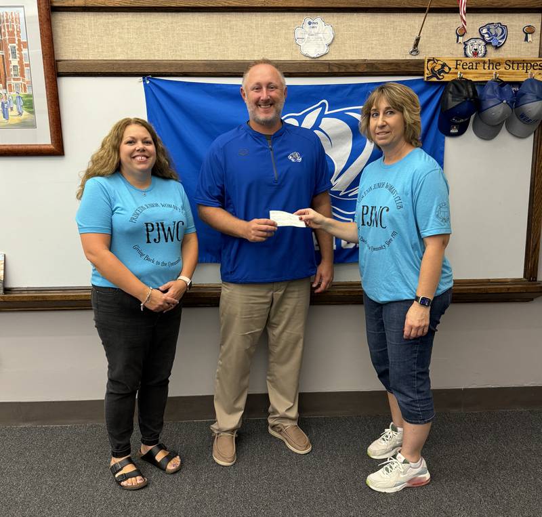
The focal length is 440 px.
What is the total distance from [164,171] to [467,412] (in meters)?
2.17

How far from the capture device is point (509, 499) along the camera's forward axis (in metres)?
1.88

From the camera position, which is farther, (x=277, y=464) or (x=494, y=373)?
(x=494, y=373)

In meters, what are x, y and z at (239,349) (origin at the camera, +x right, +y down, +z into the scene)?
(-0.15, 0.44, 2.15)

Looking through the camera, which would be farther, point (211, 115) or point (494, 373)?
point (494, 373)

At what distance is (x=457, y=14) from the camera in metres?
2.21

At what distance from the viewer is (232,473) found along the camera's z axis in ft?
6.76

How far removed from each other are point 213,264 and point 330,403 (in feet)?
3.50

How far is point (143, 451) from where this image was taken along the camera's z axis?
212 centimetres

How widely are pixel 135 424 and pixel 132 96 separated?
1.75 metres

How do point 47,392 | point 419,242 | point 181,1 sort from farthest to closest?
point 47,392, point 181,1, point 419,242

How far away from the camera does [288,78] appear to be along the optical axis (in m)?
2.22

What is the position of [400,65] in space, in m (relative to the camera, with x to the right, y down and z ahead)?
(0.65, -0.96, 2.21)

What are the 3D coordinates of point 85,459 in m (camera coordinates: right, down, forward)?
(-0.91, 0.98, 2.17)

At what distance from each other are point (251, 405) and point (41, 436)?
1.14m

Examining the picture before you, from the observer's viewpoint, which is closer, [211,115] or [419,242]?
[419,242]

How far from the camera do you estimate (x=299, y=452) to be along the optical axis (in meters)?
2.21

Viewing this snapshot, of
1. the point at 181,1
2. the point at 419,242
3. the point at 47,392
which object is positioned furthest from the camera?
the point at 47,392

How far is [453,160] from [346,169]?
1.88ft

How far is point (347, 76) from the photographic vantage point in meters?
2.23

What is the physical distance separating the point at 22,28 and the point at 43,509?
2146mm

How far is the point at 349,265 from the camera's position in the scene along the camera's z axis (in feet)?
7.95

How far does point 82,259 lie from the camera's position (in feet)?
7.63
